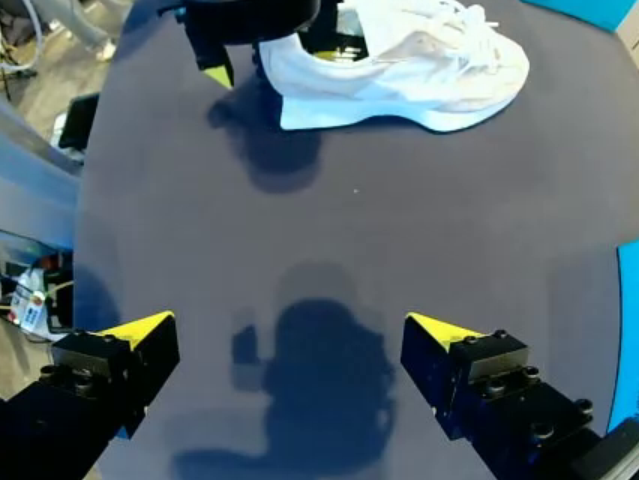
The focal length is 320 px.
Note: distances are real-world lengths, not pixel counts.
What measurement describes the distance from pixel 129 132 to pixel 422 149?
0.32 meters

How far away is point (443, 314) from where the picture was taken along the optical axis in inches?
10.37

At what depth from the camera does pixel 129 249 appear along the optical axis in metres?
0.28

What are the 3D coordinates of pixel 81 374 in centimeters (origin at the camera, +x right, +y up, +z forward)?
(-6.1, -3.9, 6.1)

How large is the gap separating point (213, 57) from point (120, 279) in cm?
22.8

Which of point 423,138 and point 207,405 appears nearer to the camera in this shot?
point 207,405

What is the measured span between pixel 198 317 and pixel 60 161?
60.0cm

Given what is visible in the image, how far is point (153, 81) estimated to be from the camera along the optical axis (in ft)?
1.01

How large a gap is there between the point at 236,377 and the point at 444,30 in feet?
1.16

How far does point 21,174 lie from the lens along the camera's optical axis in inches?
15.17

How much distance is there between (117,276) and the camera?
0.27 m

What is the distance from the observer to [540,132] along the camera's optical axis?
290 millimetres

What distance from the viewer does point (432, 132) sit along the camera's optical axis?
0.952 ft

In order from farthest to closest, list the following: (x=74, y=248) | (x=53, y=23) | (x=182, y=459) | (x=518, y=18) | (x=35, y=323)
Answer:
(x=53, y=23) > (x=35, y=323) > (x=518, y=18) > (x=74, y=248) > (x=182, y=459)

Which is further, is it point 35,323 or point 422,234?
point 35,323

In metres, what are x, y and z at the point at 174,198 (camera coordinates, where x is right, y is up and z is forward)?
(-0.141, 0.038, 0.283)

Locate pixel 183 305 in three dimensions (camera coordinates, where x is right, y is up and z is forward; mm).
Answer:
(-122, -62, 267)

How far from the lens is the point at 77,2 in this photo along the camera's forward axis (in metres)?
0.83

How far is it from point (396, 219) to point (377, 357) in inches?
4.83

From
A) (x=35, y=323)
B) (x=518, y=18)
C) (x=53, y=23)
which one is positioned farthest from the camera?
(x=53, y=23)

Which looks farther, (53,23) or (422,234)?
(53,23)

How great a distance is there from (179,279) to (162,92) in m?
0.22

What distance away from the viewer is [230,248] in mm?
275
